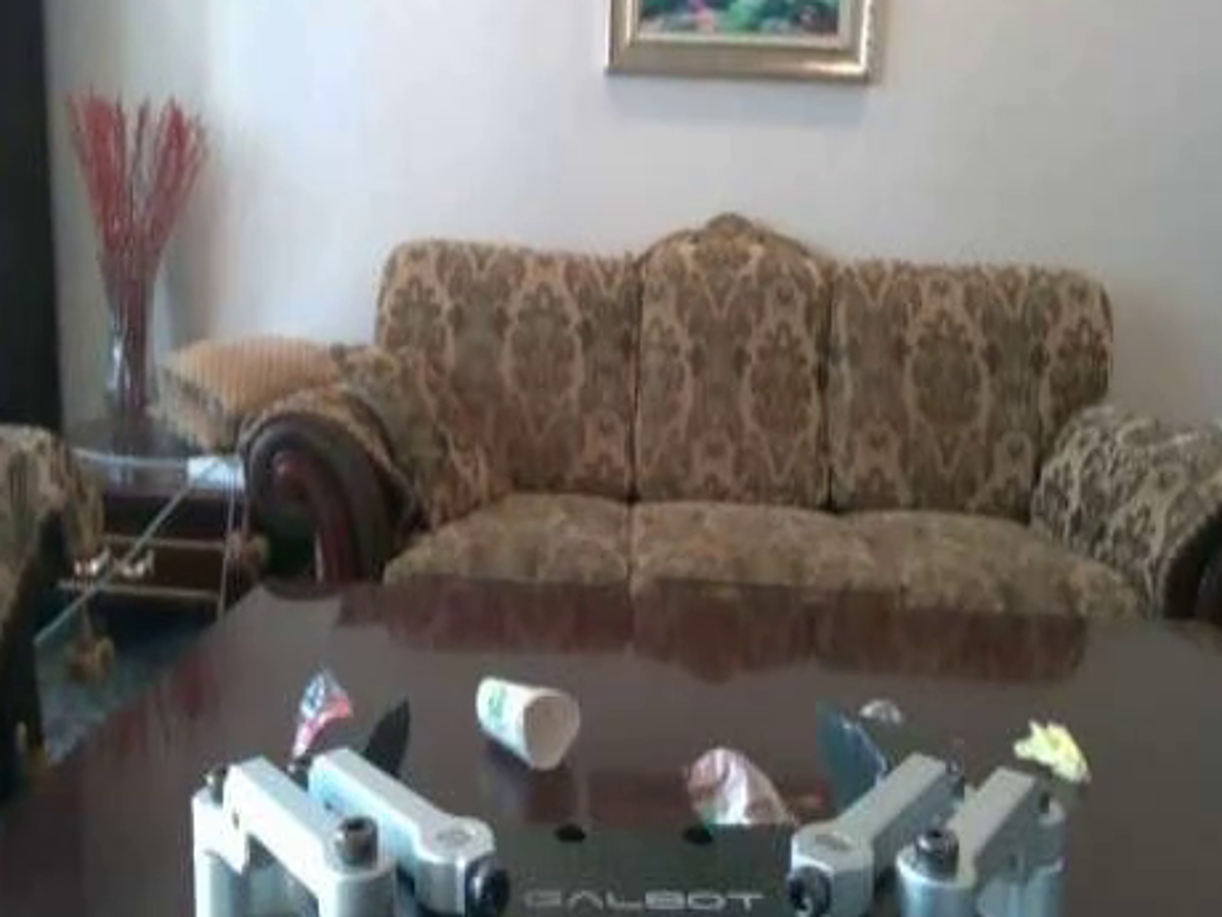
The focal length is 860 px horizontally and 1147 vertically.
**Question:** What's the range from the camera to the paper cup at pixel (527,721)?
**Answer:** 90.7 centimetres

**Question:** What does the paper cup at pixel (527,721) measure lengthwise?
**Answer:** 12.1 centimetres

